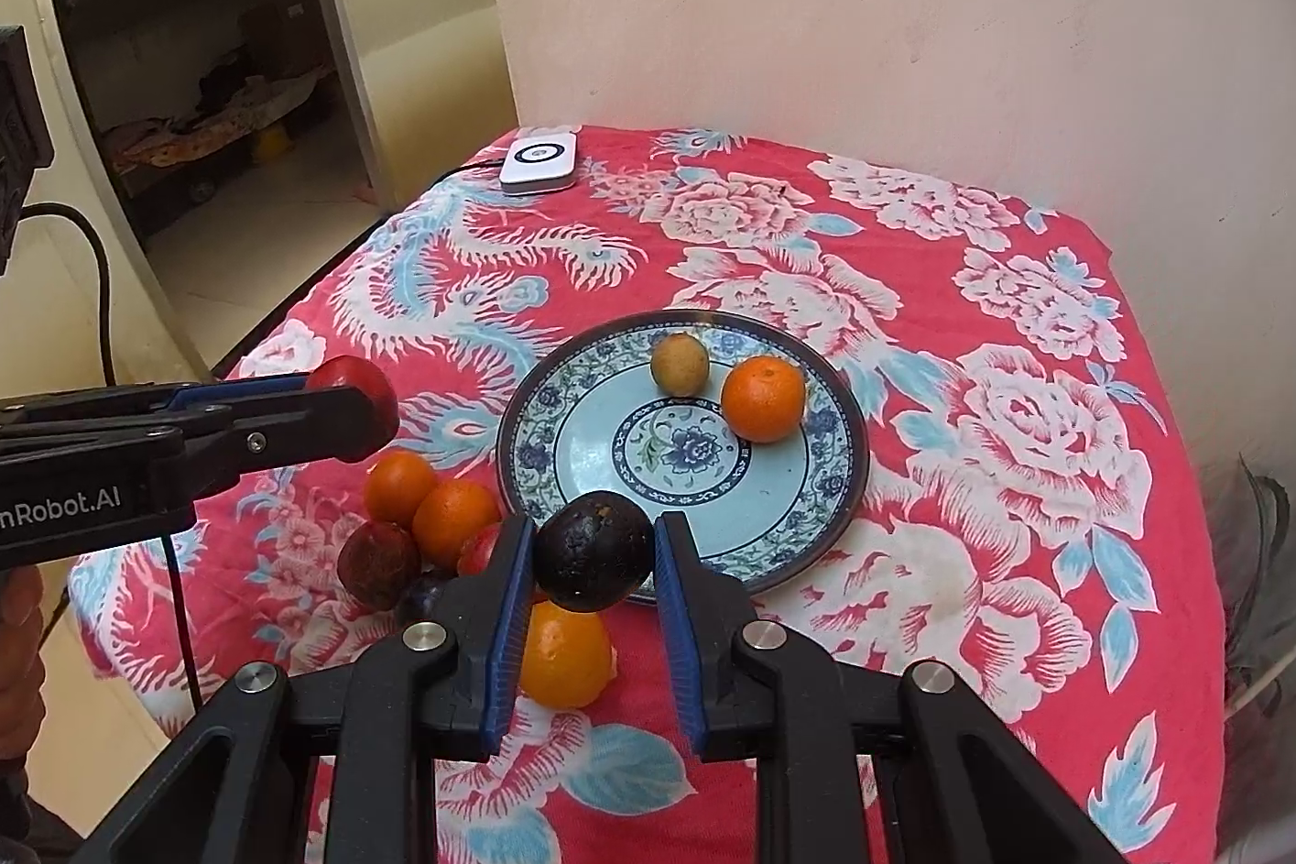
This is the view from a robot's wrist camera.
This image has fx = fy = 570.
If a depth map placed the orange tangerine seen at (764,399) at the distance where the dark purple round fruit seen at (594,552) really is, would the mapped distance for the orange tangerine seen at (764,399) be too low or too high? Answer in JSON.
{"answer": "too low"}

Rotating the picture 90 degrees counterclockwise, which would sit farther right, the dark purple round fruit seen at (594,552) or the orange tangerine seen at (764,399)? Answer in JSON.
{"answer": "the dark purple round fruit"}

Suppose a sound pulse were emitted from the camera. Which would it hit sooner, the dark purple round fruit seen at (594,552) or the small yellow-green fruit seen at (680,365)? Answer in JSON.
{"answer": "the dark purple round fruit"}

